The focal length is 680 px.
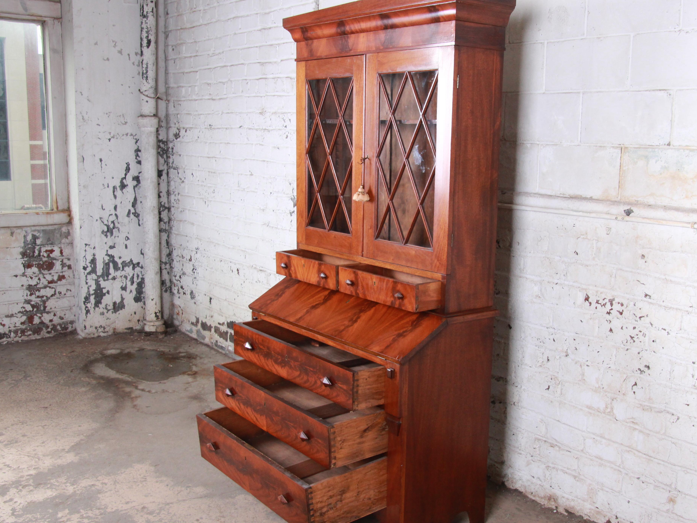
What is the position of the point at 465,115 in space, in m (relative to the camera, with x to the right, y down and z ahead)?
(0.36, -0.44, 2.07)

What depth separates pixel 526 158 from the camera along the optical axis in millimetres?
2403

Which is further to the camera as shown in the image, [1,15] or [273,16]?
[1,15]

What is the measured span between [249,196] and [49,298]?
5.56 ft

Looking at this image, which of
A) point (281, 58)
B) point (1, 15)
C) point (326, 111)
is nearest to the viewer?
point (326, 111)

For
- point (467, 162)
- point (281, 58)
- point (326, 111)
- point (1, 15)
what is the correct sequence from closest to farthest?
1. point (467, 162)
2. point (326, 111)
3. point (281, 58)
4. point (1, 15)

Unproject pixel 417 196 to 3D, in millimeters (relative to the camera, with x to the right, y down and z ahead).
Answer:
(224, -209, 2190)

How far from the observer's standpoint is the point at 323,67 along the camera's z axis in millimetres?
2477

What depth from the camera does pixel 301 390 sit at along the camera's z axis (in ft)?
8.22

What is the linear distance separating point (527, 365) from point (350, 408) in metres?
0.76

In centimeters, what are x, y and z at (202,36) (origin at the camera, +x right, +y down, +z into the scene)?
(-88, -136, 422)

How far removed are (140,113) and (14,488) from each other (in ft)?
8.72

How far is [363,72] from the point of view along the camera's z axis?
7.53 feet

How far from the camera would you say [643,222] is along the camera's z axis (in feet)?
6.79

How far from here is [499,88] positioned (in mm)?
2139

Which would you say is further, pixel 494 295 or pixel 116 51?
pixel 116 51

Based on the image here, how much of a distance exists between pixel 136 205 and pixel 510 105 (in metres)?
3.01

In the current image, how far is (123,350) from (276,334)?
211cm

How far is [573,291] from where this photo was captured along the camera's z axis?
7.56 feet

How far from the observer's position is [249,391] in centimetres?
241

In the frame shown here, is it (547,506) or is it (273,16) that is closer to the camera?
(547,506)

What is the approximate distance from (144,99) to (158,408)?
2.14m

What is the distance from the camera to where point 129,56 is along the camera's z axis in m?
4.54
